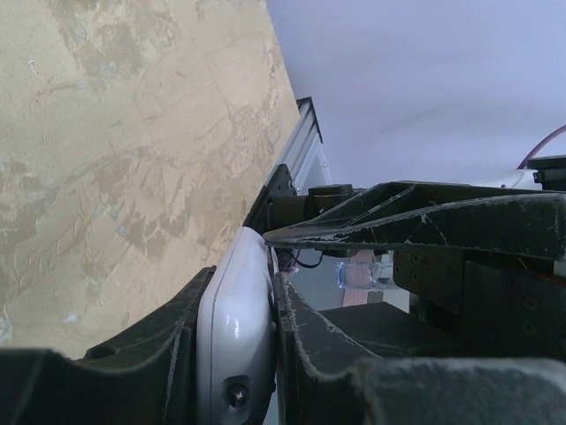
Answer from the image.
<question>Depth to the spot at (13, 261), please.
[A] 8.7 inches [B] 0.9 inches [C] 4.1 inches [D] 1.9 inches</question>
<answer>A</answer>
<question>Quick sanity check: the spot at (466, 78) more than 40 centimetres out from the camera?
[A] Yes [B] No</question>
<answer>A</answer>
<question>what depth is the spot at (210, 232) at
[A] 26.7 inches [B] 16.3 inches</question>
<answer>B</answer>
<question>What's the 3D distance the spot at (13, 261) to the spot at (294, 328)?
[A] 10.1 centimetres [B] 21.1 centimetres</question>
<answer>B</answer>
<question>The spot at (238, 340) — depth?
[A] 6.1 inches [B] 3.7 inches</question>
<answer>B</answer>
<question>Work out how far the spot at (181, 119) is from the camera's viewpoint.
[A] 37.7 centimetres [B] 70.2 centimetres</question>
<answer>A</answer>
